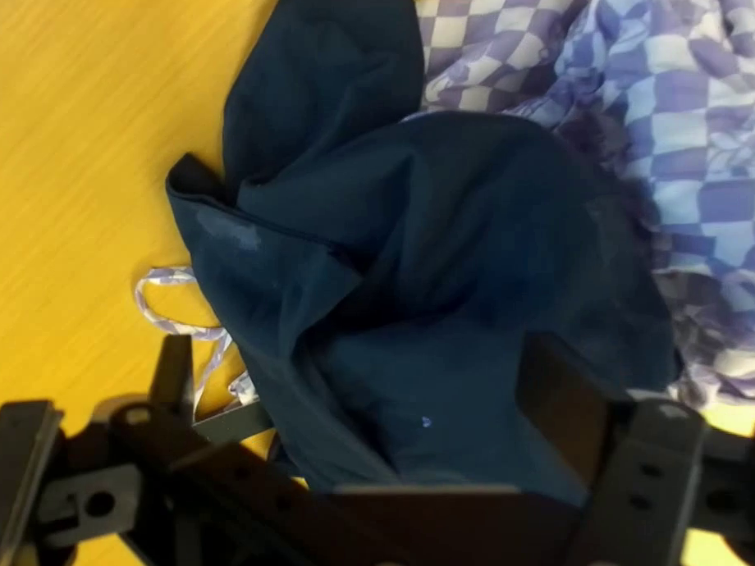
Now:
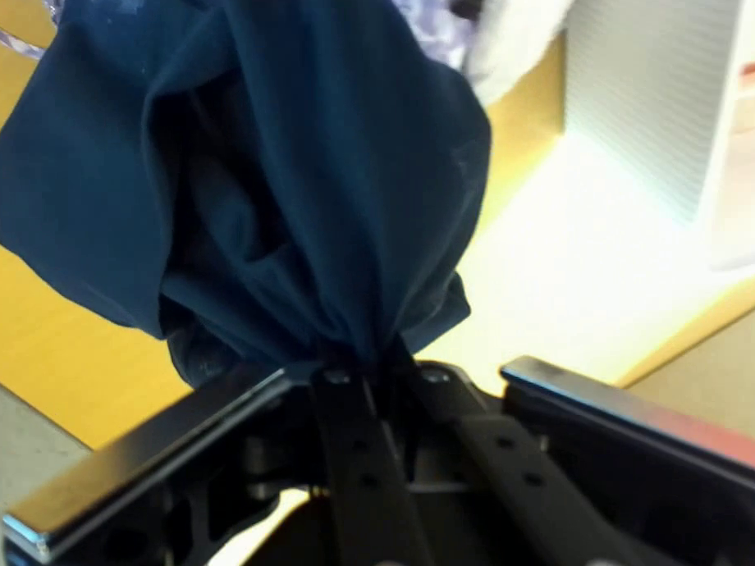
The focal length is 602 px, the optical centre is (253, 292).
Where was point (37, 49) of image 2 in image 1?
[202, 329]
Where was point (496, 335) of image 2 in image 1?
hidden
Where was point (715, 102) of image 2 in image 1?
out of view
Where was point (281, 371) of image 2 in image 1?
moved
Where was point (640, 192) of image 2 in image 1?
out of view
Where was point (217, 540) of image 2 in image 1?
on the gripper
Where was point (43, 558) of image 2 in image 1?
on the gripper
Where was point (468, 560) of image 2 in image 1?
on the gripper
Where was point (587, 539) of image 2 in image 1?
on the gripper
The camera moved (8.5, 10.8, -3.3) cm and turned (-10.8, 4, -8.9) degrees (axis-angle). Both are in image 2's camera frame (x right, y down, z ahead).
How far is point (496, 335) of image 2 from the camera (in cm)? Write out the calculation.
Same point in image 1: hidden, so can't triangulate
Depth by eye ≈ 58.8 cm
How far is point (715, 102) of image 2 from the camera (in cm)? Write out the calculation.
Same point in image 1: out of view, so can't triangulate
Depth by eye ≈ 28.0 cm
